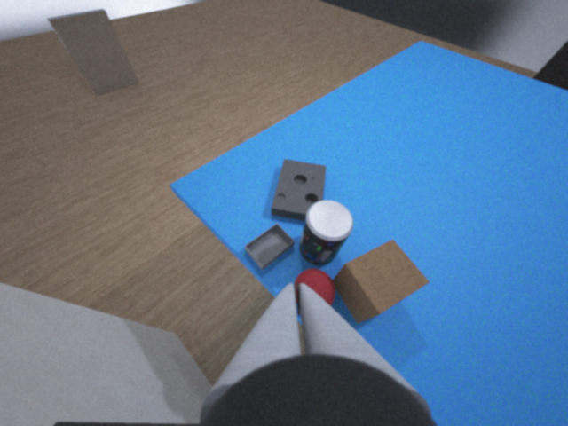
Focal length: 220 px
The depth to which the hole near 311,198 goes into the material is 0.6 inches.
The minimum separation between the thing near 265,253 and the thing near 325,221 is 0.4 inches.
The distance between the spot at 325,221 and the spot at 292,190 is 6.2 inches.
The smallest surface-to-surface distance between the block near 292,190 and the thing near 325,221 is 0.8 inches.
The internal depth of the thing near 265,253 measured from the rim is 0.7 inches.
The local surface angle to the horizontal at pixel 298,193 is 0 degrees.
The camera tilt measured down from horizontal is 56 degrees.
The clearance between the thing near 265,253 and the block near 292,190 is 1.1 inches.
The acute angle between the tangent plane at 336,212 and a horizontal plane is 0 degrees.
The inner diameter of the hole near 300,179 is 1.2 inches.
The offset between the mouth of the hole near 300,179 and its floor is 0.5 inches.
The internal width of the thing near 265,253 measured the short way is 1.9 inches.
